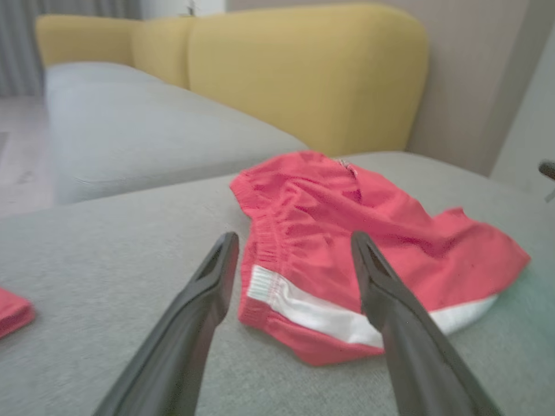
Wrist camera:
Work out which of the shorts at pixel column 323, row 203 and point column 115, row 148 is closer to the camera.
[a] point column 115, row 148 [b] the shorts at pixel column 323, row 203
b
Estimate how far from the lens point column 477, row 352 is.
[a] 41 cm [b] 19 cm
b
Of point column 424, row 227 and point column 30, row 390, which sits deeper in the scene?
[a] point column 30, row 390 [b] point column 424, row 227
b
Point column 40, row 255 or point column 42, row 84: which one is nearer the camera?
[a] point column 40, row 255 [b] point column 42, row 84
a
